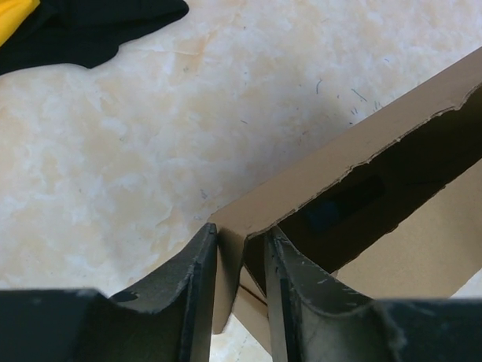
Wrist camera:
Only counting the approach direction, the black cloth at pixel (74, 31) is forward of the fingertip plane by 244 mm.
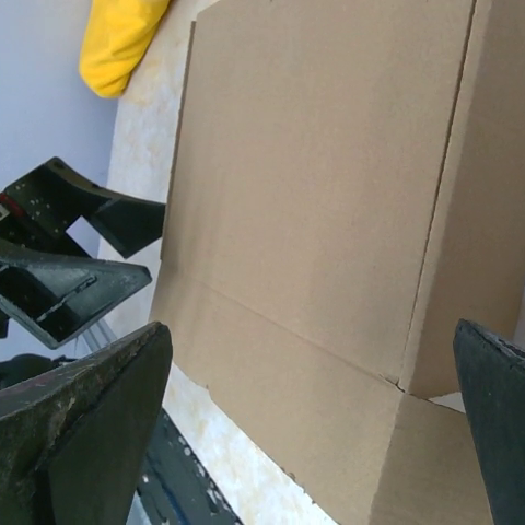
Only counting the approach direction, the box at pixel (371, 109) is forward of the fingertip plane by 83 mm.
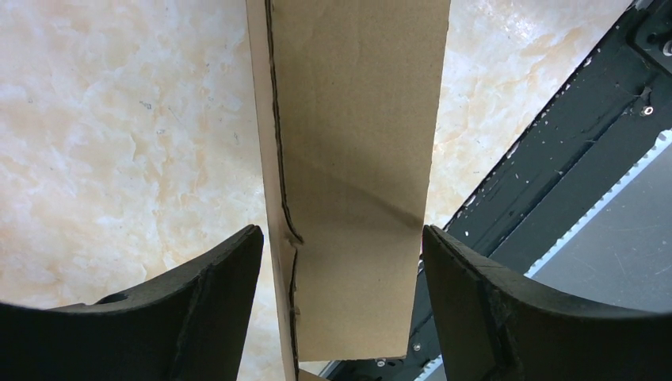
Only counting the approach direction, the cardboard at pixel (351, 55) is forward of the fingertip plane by 37 mm.
